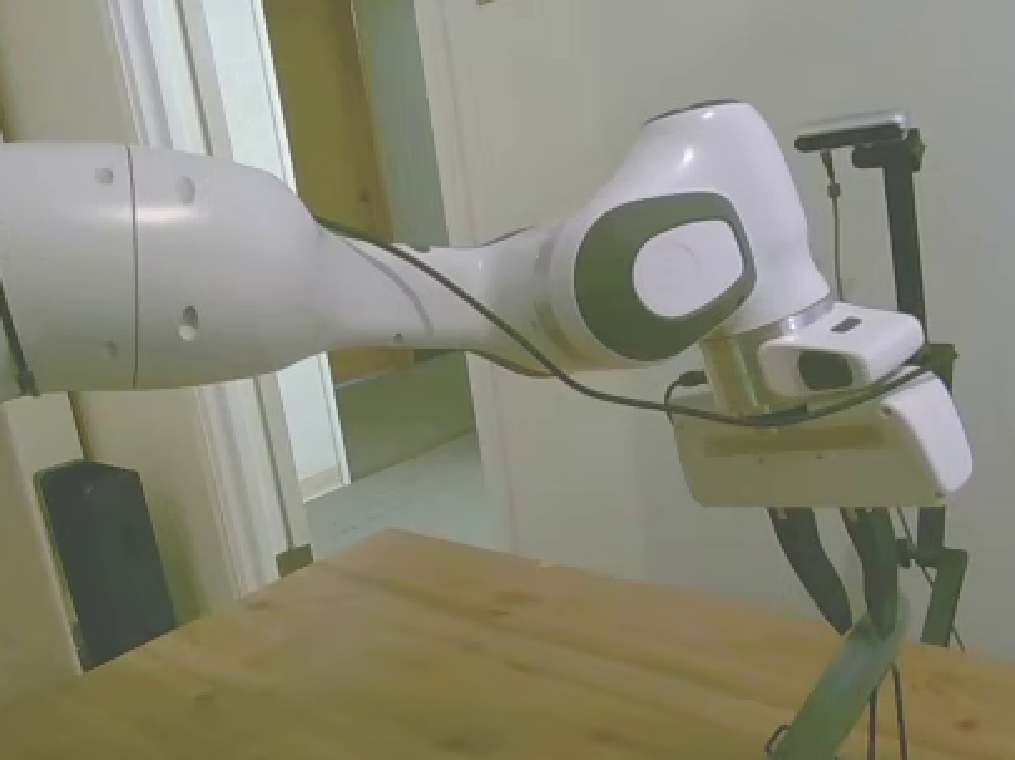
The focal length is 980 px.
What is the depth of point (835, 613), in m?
0.655
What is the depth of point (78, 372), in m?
0.416
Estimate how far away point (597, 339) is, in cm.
51.9
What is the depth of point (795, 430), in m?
0.601
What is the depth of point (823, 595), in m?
0.648
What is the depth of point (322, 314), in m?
0.481
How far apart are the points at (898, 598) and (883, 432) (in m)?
0.130
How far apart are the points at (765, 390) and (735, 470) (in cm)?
9.2
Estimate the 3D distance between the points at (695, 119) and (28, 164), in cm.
33.4
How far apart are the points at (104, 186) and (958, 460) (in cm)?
44.9
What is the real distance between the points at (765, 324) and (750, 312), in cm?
1.1
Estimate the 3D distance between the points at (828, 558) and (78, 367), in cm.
47.0
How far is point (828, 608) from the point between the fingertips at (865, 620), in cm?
2.5
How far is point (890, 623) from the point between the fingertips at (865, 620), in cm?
2.7
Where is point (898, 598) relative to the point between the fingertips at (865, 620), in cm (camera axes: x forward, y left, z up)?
-2.3, -1.3, 1.9
